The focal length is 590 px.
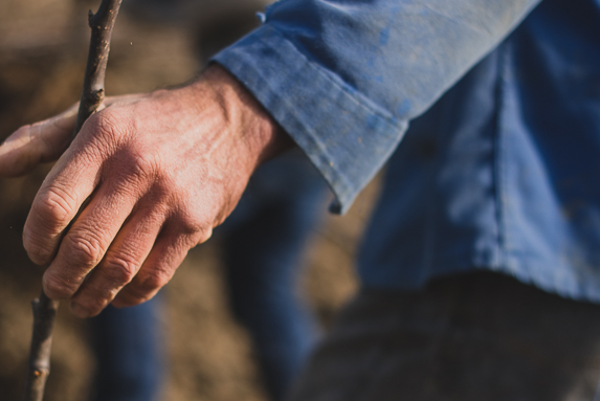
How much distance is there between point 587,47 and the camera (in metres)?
0.73

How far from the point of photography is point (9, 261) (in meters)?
2.13

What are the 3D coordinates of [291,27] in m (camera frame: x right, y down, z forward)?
(-0.01, -0.15, 0.54)

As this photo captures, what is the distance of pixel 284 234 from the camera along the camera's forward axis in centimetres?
152

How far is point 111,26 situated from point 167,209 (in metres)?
0.16

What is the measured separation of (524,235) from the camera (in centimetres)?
71

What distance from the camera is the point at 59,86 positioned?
1.49 m

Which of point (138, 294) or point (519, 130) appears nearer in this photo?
point (138, 294)

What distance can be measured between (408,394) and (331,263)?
1841 millimetres

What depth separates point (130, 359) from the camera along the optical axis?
131 centimetres

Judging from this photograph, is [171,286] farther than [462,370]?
Yes

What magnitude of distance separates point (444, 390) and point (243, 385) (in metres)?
1.35

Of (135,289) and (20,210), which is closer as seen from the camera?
(135,289)

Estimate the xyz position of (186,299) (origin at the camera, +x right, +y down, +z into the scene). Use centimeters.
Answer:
(-44, 39, 225)

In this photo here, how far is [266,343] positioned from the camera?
153 centimetres

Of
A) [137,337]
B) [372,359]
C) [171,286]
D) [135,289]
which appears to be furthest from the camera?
[171,286]

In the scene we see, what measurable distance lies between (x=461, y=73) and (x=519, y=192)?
8.2 inches

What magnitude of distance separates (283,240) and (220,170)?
1.04 metres

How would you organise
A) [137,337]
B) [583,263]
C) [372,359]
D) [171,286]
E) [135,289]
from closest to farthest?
[135,289]
[583,263]
[372,359]
[137,337]
[171,286]

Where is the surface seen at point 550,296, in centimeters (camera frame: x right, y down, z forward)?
(30, 12, 73)

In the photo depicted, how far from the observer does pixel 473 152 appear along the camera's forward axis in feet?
2.44

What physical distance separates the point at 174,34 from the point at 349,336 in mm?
1481

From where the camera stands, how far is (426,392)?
0.79 meters
